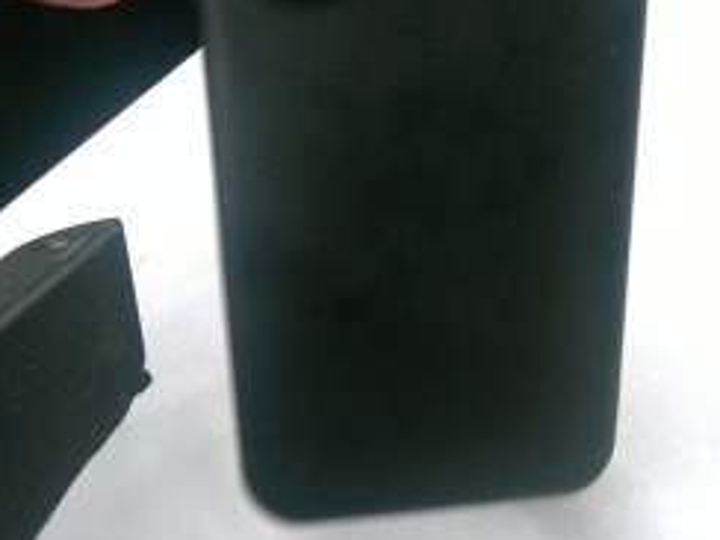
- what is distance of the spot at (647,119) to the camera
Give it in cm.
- Approximately 23.5cm.
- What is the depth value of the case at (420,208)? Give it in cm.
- Depth: 10.5cm.
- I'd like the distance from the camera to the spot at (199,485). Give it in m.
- Estimated at 0.228m.
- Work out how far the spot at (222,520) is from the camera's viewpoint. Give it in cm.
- Depth: 21.5cm.
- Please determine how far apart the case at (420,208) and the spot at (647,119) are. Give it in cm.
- It's about 17.0cm.
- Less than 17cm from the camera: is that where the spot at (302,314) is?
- Yes.
